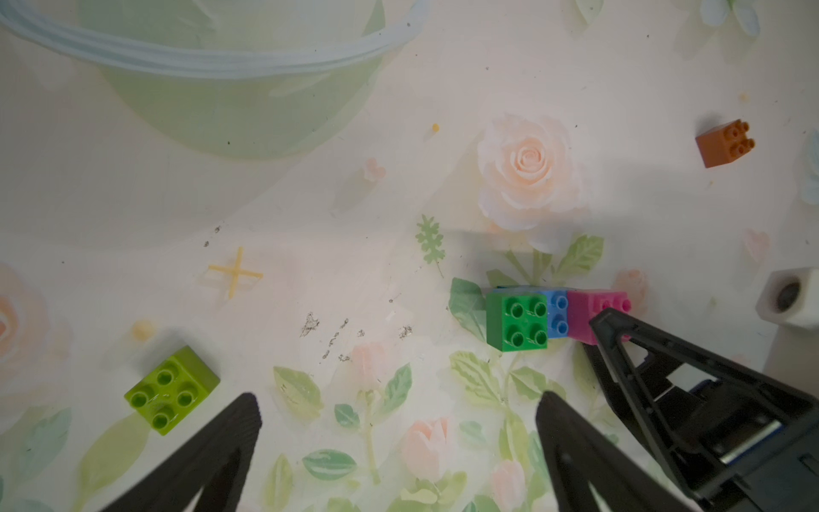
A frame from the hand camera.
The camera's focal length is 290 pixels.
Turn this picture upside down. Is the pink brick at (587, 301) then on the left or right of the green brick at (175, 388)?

left

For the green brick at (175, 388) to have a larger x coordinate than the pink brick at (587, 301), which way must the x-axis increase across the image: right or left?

left

